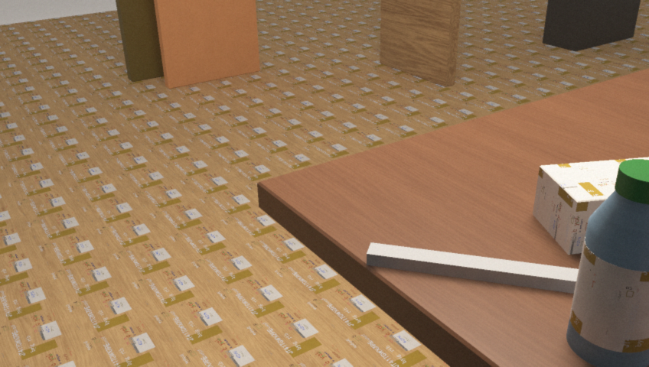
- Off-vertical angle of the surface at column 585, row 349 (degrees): 0 deg
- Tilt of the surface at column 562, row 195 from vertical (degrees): 1 deg
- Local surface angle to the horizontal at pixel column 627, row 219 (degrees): 63 deg
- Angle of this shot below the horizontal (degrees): 27 deg
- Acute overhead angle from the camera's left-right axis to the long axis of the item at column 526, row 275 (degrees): 15 deg
